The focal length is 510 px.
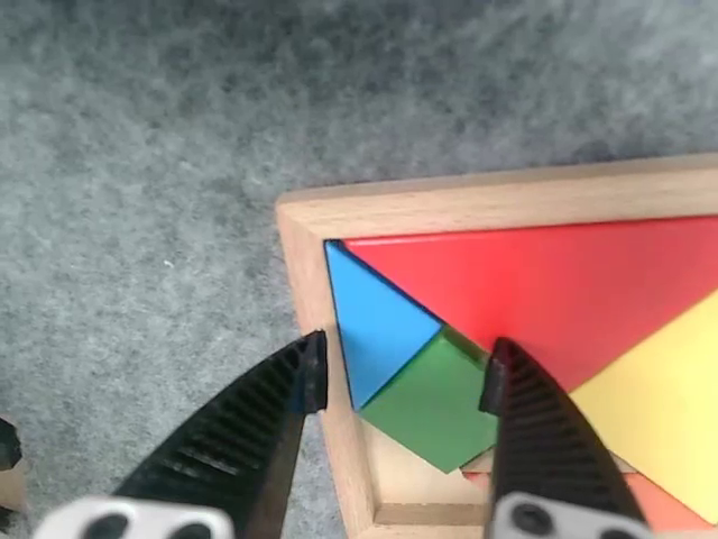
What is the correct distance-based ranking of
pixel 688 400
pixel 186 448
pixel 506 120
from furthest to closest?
pixel 688 400, pixel 506 120, pixel 186 448

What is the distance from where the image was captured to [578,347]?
0.12 m

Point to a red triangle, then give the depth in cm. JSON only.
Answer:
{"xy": [562, 286], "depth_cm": 11.6}

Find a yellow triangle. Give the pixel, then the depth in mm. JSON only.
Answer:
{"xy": [662, 410], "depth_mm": 132}

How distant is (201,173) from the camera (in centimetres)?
11.9

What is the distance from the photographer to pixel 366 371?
0.439 ft

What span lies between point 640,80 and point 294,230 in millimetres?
77

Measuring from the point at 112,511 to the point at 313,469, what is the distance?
0.10 meters

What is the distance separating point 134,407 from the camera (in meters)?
0.16

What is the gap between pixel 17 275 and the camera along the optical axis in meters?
0.14

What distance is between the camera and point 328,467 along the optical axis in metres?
0.17

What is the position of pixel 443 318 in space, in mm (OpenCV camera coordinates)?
(22, 13, 123)

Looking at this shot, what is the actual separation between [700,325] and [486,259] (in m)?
0.05

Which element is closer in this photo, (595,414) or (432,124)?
(432,124)

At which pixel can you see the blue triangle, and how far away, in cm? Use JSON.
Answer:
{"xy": [379, 320], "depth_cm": 12.5}

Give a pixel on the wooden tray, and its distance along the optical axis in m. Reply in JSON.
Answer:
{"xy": [302, 282], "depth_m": 0.121}

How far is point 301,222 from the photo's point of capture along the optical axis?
0.373 feet

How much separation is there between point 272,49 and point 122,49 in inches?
1.23

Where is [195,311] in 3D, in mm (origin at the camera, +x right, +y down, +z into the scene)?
(-43, 13, 139)

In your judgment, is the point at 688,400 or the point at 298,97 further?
the point at 688,400

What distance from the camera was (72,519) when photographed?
0.235ft
